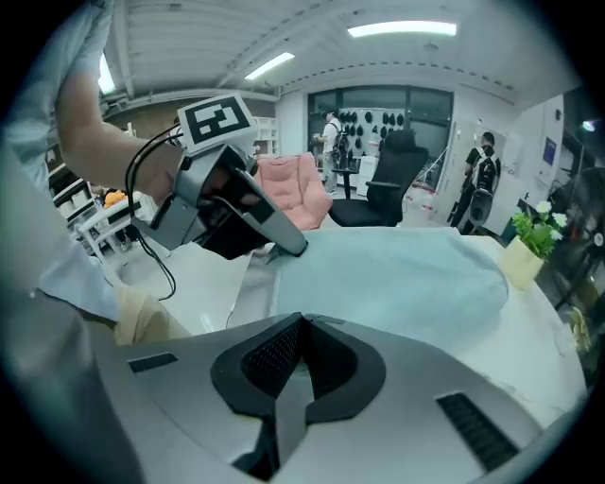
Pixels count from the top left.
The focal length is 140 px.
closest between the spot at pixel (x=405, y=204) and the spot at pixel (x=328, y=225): spot at pixel (x=328, y=225)
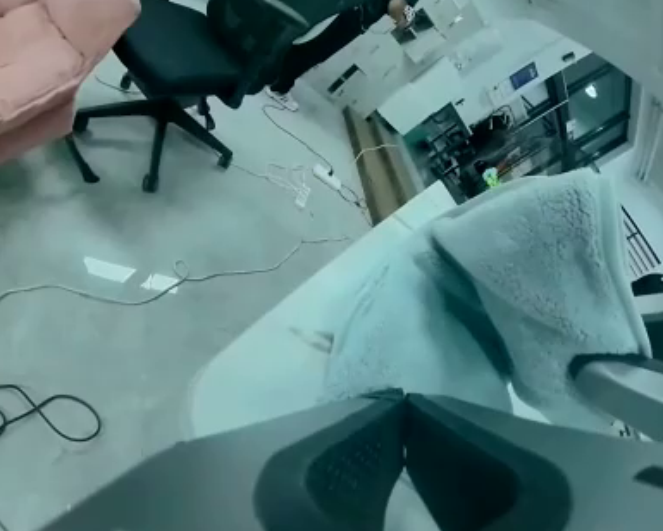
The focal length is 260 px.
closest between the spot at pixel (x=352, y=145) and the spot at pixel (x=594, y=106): spot at pixel (x=352, y=145)
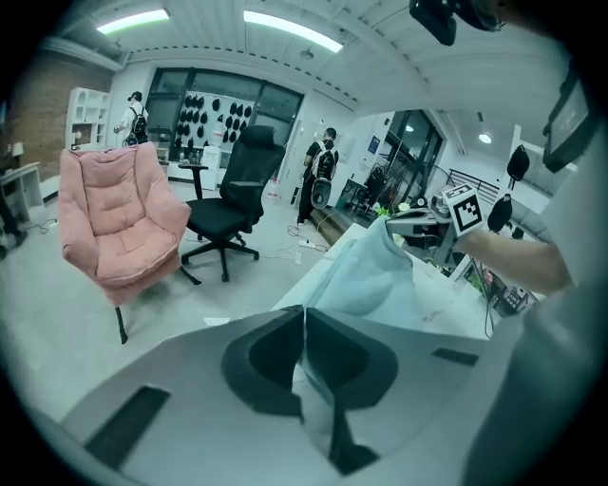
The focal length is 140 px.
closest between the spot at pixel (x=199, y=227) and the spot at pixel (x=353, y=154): spot at pixel (x=199, y=227)
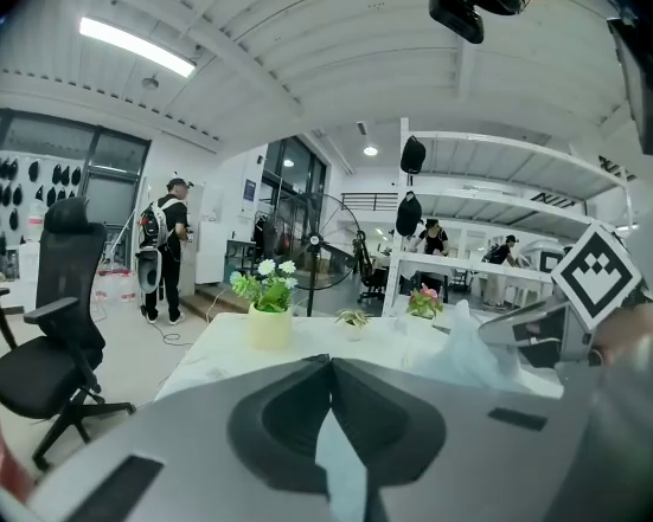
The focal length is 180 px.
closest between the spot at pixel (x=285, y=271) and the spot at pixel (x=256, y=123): spot at pixel (x=285, y=271)
